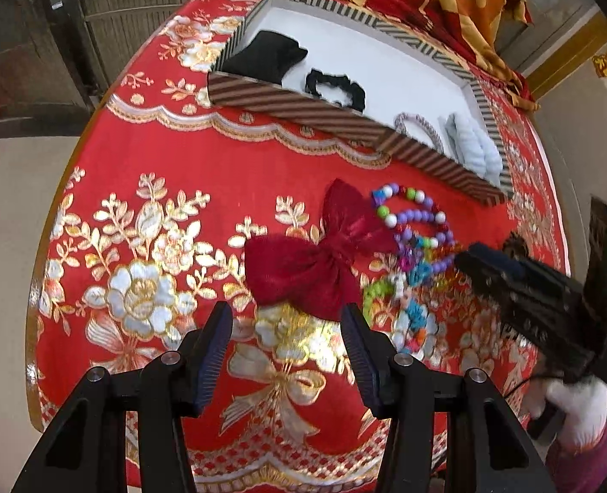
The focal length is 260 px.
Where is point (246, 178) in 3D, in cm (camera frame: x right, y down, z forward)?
(-4.1, -4.9, 18.4)

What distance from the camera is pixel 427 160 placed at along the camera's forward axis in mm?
212

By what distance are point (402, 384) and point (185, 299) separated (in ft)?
0.447

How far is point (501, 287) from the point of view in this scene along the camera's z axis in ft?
0.482

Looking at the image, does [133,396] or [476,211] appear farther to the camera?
[476,211]

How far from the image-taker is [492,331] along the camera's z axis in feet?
0.728

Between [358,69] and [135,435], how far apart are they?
0.399m

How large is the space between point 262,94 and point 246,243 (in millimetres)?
114

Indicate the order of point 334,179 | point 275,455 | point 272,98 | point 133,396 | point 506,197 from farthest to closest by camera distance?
point 506,197 → point 334,179 → point 272,98 → point 275,455 → point 133,396

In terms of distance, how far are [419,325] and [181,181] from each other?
210mm

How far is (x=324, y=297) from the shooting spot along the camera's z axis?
158 mm

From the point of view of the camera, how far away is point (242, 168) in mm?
185

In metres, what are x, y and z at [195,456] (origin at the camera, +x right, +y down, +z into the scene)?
(-0.072, 0.147, 0.129)

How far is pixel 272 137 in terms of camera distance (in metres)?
0.198

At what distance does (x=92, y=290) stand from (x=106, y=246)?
33 millimetres

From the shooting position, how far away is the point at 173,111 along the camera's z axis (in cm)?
17.9

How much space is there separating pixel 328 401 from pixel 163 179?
0.198 metres

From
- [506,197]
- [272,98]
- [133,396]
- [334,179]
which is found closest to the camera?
[133,396]

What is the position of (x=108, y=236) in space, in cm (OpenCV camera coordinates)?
(-13.3, -0.7, 14.6)

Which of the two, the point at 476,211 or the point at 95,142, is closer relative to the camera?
the point at 95,142

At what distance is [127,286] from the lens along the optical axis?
0.475ft

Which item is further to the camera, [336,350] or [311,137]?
[311,137]

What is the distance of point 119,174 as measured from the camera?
0.155m
